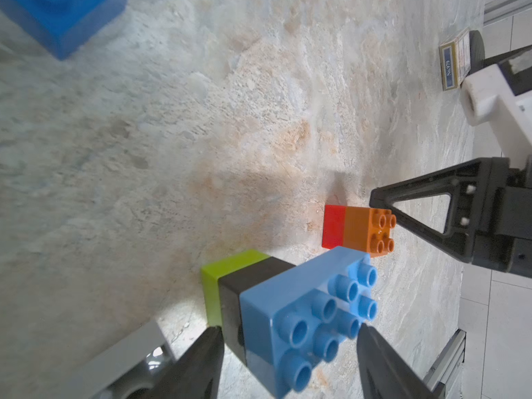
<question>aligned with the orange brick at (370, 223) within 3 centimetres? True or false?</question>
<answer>False</answer>
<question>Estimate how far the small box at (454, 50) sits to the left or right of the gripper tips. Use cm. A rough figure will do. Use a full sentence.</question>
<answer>The left/right displacement of the small box at (454, 50) relative to the tool tip is 22 centimetres right.</answer>
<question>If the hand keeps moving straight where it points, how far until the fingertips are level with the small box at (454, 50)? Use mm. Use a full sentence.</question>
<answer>Along the tool axis, the small box at (454, 50) sits beyond the tool tip by 304 millimetres.</answer>
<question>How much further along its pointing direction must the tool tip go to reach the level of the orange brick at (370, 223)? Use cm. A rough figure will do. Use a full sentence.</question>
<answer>The forward distance from the fingertips along the gripper's pointing direction to the orange brick at (370, 223) is 6 centimetres.</answer>
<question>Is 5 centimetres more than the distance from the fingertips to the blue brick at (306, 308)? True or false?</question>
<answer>True</answer>
